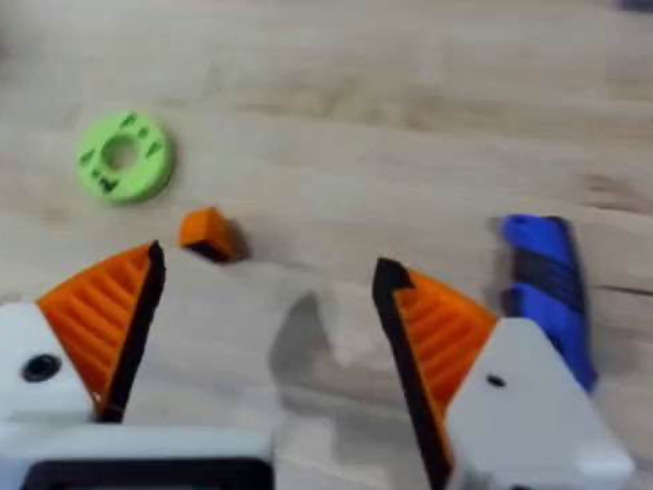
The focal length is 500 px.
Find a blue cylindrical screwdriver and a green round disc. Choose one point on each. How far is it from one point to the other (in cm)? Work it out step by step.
Blue cylindrical screwdriver: at (551, 294), depth ≈ 33.3 cm
Green round disc: at (124, 155), depth ≈ 46.1 cm
Difference in the image plane ≈ 34.1 cm
Depth difference = 46.1 - 33.3 = 12.8 cm
Total distance = √(difference in the image plane² + depth difference²) = √(34.1² + 12.8²) = 36.4 cm
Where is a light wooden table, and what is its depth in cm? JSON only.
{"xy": [367, 123], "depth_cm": 42.6}
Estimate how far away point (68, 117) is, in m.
0.49
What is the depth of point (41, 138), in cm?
48.9
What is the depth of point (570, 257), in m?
0.34
